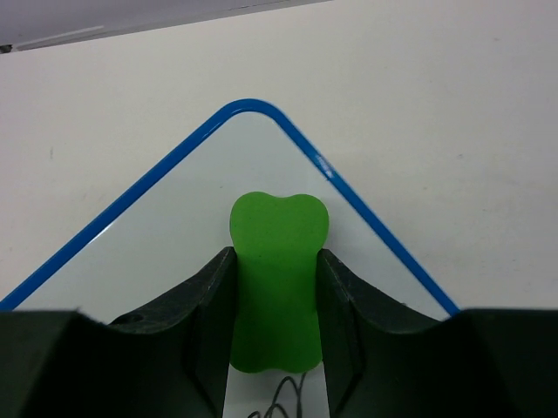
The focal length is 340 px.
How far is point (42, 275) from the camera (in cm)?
13.4
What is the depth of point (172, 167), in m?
0.141
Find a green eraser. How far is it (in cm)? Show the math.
Position in the image: (275, 279)
Endpoints: (276, 368), (279, 196)
Span in the image = √((279 - 276)² + (368 - 196)²) = 172 px
Actual span ≈ 6.7 cm
Depth = focal length × actual span / span in the image = 340 × 6.7 / 172 = 13.2 cm
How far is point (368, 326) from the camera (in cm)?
6.4
